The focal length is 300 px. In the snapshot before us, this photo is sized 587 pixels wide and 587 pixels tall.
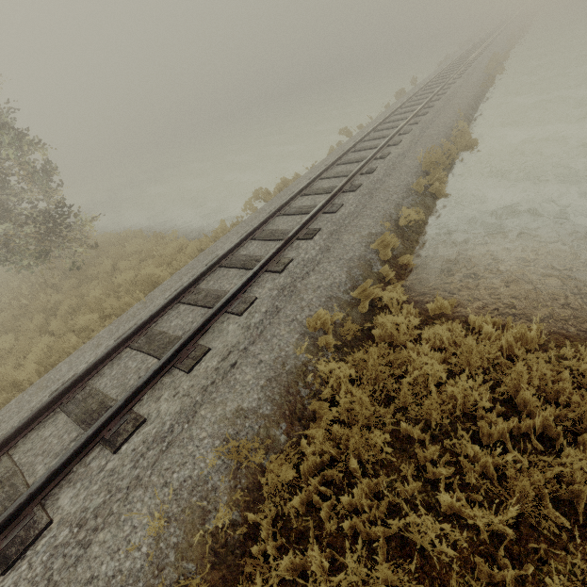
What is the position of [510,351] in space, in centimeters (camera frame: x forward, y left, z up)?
(427, -308, -83)

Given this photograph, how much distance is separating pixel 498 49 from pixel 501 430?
34483mm

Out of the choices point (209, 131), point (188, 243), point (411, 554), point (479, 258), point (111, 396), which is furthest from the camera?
point (209, 131)

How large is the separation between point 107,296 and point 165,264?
1.98 metres

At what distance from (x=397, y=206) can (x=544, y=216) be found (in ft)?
10.5

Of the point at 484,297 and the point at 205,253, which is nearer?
the point at 484,297

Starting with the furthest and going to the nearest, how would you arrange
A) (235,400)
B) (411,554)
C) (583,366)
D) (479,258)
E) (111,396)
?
(479,258), (111,396), (235,400), (583,366), (411,554)

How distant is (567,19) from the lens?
3454 cm

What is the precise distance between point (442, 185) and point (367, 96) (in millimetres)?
33177

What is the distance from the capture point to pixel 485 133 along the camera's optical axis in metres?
13.1

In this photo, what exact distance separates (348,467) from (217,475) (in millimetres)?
1614

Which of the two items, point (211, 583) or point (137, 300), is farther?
point (137, 300)

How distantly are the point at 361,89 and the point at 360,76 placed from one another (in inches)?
789

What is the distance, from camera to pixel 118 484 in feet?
12.4

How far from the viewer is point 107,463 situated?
3.99m

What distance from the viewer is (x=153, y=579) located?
9.86ft

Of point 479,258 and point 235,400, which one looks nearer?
point 235,400

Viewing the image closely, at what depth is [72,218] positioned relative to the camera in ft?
82.6

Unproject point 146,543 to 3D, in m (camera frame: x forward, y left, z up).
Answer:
(3.24, 1.59, -2.70)

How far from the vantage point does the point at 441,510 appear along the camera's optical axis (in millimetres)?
3051

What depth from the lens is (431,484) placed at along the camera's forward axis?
334 centimetres
